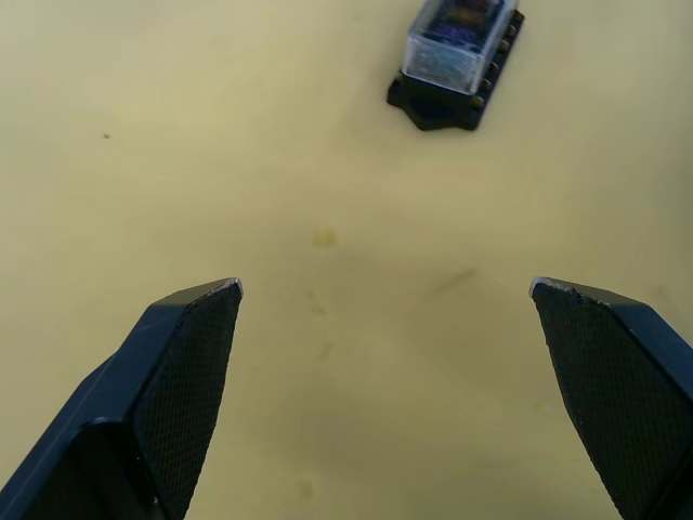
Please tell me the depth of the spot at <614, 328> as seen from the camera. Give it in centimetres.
Approx. 7.1 cm.
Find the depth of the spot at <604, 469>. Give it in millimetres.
Approx. 74 mm.
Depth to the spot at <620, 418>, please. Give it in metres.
Approx. 0.070 m.
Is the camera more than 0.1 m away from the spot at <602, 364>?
No.
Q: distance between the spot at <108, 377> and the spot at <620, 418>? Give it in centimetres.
Approx. 8.1 cm.
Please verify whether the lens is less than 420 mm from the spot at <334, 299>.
Yes.
